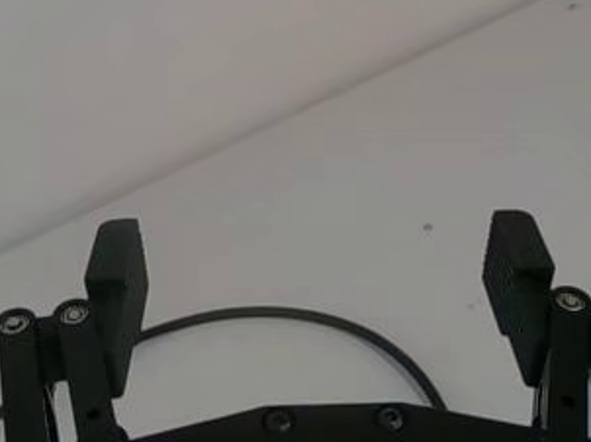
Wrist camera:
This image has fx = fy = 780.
Which is further into the scene, the spot at pixel [501, 366] or the spot at pixel [274, 40]?
a) the spot at pixel [274, 40] b) the spot at pixel [501, 366]
Answer:
a)
Depth order question: does the spot at pixel [431, 190] come after the spot at pixel [515, 63] going away from the camera?
a) Yes b) No
Answer:
b)
Identify whichever of the spot at pixel [231, 220] and the spot at pixel [153, 421] lies farther from the camera.
a) the spot at pixel [231, 220] b) the spot at pixel [153, 421]
Answer:
a)
